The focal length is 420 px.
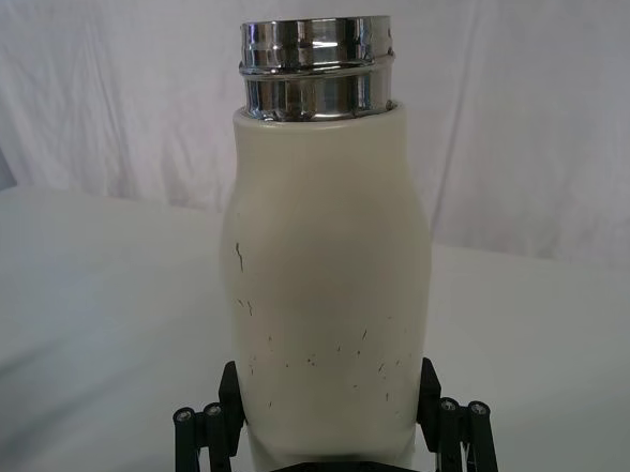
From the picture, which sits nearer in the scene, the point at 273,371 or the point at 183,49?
the point at 273,371

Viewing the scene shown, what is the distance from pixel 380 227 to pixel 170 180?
61.6 centimetres

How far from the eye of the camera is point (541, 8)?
0.382 meters

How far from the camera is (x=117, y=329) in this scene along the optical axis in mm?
360

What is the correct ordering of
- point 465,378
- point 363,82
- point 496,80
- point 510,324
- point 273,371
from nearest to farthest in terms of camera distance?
point 363,82
point 273,371
point 465,378
point 510,324
point 496,80

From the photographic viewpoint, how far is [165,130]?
0.630 m

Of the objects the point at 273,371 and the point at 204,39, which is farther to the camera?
the point at 204,39

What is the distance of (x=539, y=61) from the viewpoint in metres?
0.400

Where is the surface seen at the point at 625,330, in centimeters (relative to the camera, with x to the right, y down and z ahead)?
(24.1, 7.3, 32.6)

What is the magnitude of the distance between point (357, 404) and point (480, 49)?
39.9cm

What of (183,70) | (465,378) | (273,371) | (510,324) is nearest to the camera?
(273,371)

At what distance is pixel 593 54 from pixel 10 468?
54.4 cm

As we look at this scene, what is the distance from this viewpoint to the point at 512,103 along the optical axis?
0.423m

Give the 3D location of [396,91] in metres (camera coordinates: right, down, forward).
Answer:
(0.090, -0.160, 0.465)

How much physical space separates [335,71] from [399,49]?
0.386 meters

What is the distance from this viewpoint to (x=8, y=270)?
467 millimetres

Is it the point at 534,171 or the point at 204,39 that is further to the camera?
the point at 204,39

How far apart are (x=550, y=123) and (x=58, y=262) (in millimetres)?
550

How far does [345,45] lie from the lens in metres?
0.101

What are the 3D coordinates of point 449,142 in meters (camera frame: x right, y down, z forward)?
(0.148, -0.103, 0.464)

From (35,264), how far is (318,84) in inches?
19.49

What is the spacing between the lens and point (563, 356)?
0.994 feet

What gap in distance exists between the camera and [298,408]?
0.432 feet
